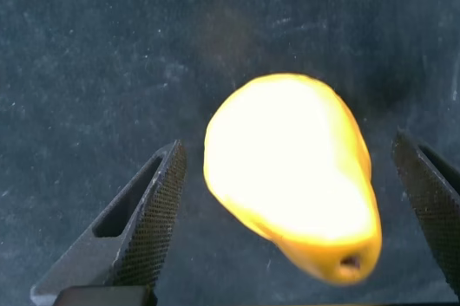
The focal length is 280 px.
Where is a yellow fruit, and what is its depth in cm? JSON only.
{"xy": [287, 169], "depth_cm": 8.3}
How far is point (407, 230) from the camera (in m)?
0.174
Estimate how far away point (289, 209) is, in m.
0.079
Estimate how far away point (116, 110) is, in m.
0.137
